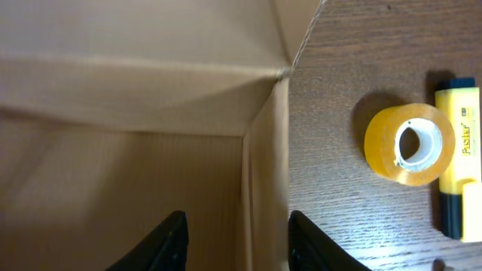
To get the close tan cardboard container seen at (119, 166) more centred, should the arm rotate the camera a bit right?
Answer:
no
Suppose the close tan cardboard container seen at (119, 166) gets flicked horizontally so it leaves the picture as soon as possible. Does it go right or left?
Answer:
left
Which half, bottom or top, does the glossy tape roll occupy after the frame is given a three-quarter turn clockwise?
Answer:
top
